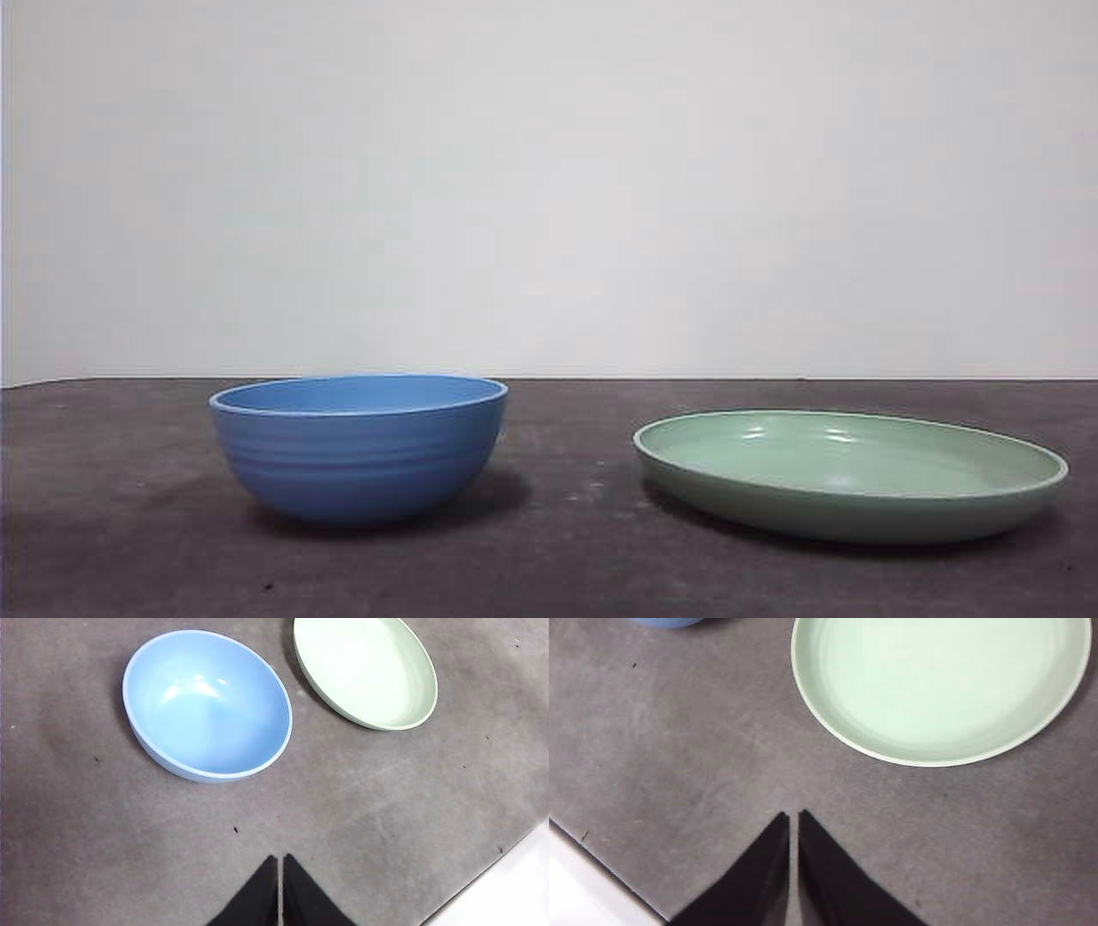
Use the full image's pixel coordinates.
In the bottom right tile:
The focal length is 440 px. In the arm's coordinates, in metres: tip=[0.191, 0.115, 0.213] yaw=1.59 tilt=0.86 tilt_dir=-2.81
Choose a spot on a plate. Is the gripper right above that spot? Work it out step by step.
Plate: at (941, 637)
Spot straight below the gripper: (891, 884)
Offset right in the image ≈ 0.054 m
Offset up in the image ≈ 0.173 m
Image right, in the arm's axes = (cos(yaw), sin(yaw)) = (cos(1.59), sin(1.59)) = (-0.019, 1.000)
Image up, in the arm's axes = (-sin(yaw), cos(yaw)) = (-1.000, -0.019)
Move = offset right × image right + offset up × image up = 0.054 × (-0.019, 1.000) + 0.173 × (-1.000, -0.019) = (-0.174, 0.051) m
Target = tip + move = (0.191, 0.115) + (-0.174, 0.051) = (0.017, 0.166) m
Length of the move = √((-0.174)² + 0.051²) = 0.181 m
Lined up (within 0.02 m)? 0.181 ≥ 0.02, so no
